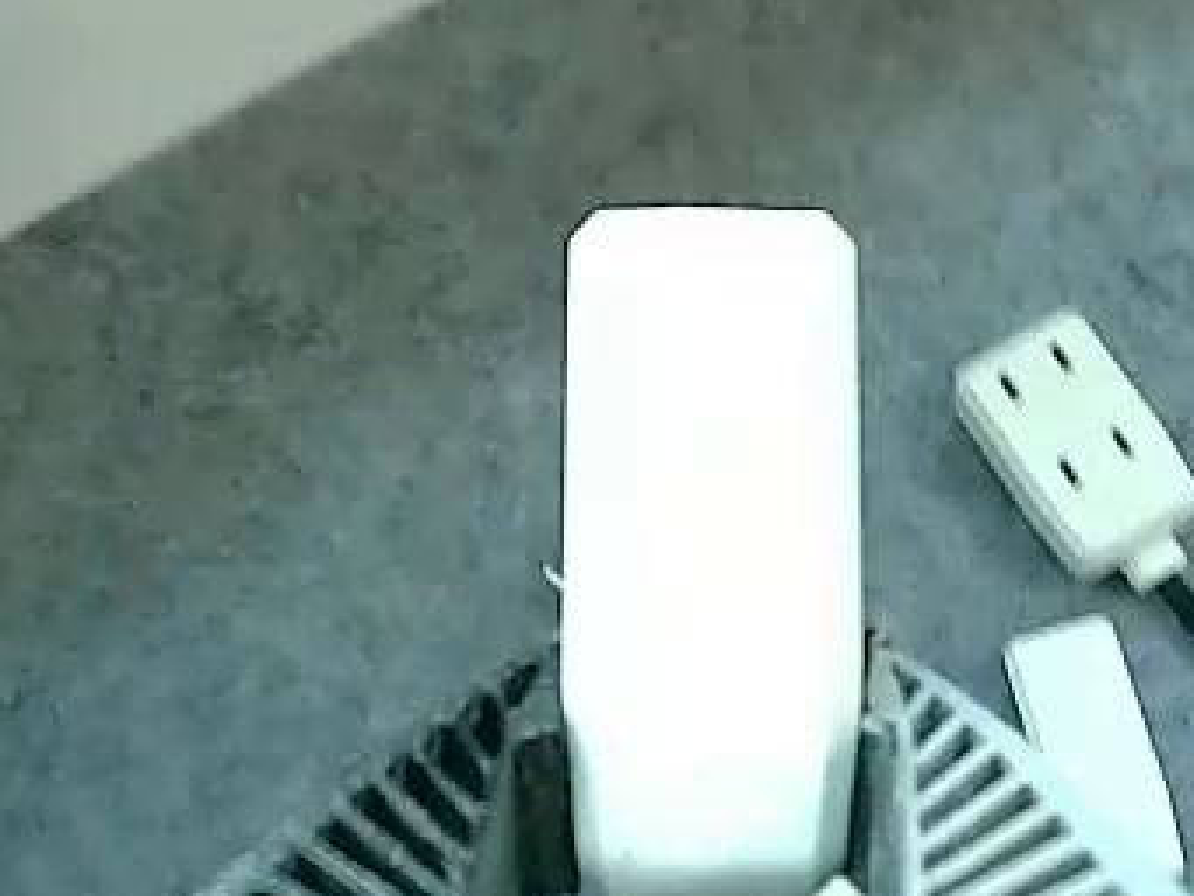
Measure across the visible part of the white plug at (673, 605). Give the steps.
Real size: about 2.2 cm
Opposite edges: (561, 605), (863, 605)
Apparent size = 863 - 561 = 302 px
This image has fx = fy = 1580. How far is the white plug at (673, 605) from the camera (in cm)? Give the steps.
Depth = focal length * real size / apparent size = 1580 * 2.2 / 302 = 11.5 cm
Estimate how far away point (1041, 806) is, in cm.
10.4
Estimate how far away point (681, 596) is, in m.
0.12
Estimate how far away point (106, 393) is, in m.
0.39
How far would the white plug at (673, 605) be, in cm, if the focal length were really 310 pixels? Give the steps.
Depth = focal length * real size / apparent size = 310 * 2.2 / 302 = 2.3 cm
